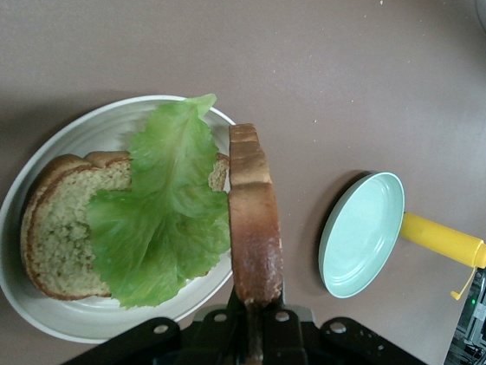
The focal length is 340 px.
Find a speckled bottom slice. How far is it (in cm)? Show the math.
Position in the image: (56, 225)
Opposite edges: (58, 299), (83, 158)
Apparent span = sqrt((83 - 58)^2 + (299 - 158)^2) = 143 px
Physical span ≈ 9.8 cm
Depth = focal length * physical span / apparent span = 340 * 9.8 / 143 = 23.3 cm
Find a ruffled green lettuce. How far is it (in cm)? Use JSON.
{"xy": [164, 205], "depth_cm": 24.6}
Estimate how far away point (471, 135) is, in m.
0.790
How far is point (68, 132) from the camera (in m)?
0.203
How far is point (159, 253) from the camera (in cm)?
25.4
